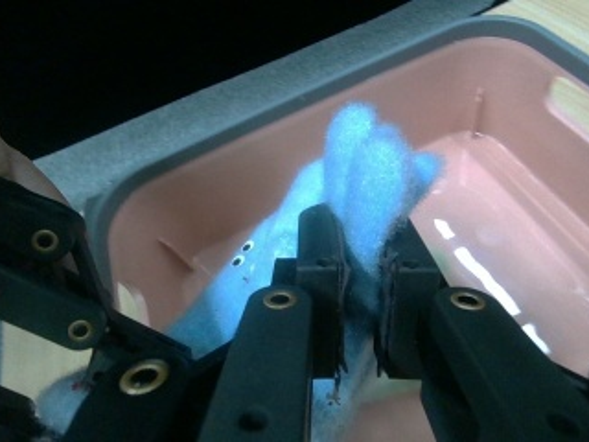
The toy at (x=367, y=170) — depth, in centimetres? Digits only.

9.1

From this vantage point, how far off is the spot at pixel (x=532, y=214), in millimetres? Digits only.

244

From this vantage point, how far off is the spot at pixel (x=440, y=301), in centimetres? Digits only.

6.9

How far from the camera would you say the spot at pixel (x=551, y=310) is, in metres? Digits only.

0.212

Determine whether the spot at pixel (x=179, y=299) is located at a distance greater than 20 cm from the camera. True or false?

True.

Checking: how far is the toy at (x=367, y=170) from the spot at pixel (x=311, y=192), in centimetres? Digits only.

2.8

